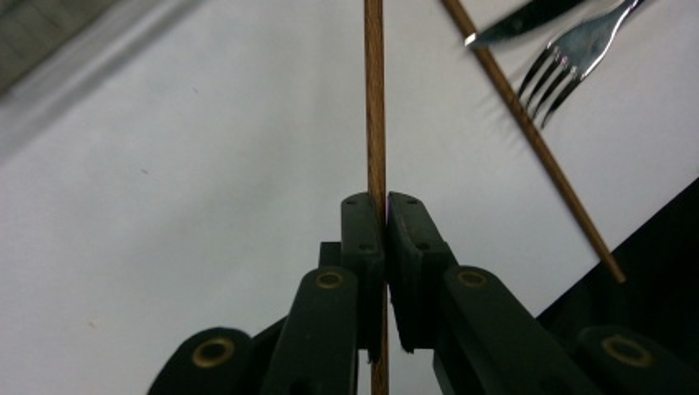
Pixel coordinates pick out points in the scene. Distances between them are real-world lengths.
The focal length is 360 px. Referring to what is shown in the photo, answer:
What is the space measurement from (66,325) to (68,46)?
0.129 metres

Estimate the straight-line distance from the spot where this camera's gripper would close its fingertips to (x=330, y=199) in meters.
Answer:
0.057

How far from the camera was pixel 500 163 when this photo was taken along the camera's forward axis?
0.170 m

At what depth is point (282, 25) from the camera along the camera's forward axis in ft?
0.561

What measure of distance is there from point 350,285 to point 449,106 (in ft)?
0.424

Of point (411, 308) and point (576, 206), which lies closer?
point (411, 308)

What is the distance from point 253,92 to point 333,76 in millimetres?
39

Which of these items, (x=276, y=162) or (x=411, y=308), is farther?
(x=276, y=162)

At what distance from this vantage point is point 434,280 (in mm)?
74

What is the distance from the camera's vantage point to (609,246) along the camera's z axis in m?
0.168

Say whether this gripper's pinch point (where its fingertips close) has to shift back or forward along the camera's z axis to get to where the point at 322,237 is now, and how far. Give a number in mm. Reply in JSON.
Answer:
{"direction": "forward", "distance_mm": 53}

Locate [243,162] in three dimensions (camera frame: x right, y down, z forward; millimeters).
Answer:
(-50, -17, 167)

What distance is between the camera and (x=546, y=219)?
0.554 feet

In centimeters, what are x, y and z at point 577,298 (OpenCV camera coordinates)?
(11.1, 4.9, 17.3)

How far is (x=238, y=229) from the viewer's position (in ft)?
0.544

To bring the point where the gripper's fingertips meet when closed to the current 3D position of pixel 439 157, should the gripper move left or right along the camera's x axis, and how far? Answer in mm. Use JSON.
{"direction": "right", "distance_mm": 33}

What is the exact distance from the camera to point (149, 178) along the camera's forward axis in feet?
0.544

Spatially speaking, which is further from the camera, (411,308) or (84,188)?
(84,188)

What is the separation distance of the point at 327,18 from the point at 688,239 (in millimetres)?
204

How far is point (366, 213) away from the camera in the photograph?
0.293 ft

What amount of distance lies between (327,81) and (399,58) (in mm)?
37

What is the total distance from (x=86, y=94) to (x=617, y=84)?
0.832ft

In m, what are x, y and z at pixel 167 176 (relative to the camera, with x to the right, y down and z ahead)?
(-0.085, -0.010, 0.166)

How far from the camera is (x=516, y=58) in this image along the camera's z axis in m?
0.172

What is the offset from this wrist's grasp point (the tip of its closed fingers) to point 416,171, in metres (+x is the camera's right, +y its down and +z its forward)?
(0.022, -0.020, 0.055)
